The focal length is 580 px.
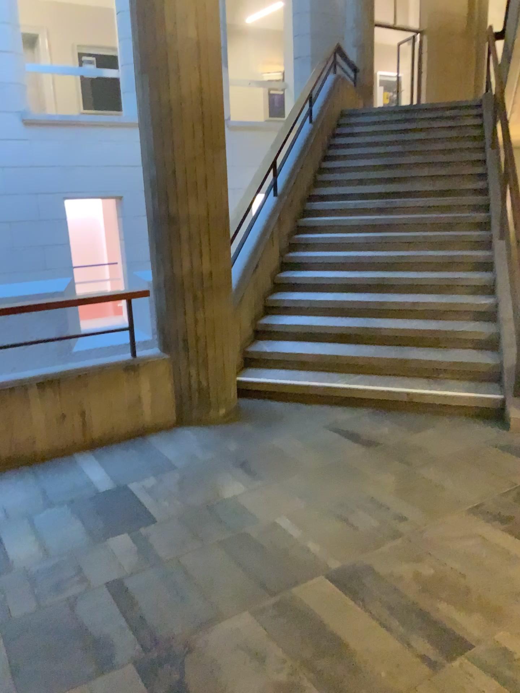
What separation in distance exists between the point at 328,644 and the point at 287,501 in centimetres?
97

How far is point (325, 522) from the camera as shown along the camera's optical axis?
2725mm

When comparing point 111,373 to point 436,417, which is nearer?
point 111,373

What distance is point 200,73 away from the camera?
11.1ft

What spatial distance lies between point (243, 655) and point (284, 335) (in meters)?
3.11

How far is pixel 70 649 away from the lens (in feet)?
6.56

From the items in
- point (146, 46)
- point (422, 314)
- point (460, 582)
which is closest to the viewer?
point (460, 582)

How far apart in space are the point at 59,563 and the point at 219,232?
85.4 inches

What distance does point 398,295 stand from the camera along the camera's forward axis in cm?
499

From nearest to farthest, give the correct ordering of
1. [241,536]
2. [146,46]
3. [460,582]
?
1. [460,582]
2. [241,536]
3. [146,46]

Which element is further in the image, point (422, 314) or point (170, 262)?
point (422, 314)

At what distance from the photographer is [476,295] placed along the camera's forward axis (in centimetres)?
472

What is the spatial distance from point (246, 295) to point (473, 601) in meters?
3.07

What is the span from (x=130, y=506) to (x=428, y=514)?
1470mm

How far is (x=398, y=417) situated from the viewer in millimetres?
3975

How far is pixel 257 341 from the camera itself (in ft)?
16.0

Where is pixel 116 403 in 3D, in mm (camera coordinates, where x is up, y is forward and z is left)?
(-417, 3725, 921)

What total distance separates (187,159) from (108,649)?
2.62m

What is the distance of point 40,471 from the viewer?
332 centimetres

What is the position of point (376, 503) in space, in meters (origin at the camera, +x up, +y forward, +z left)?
(-0.82, 2.88, -0.59)

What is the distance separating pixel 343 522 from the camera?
2721 millimetres

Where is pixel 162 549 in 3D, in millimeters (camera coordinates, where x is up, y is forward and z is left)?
(-930, 2543, 425)

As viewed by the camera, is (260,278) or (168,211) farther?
(260,278)
